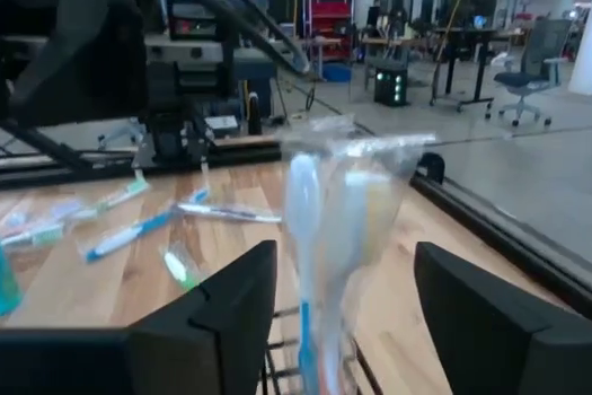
how should the end effector move to reach the wrapped toothbrush located at (314, 225), relative to itself
(in m) -> left: 0.010, up: 0.004 and forward: 0.012
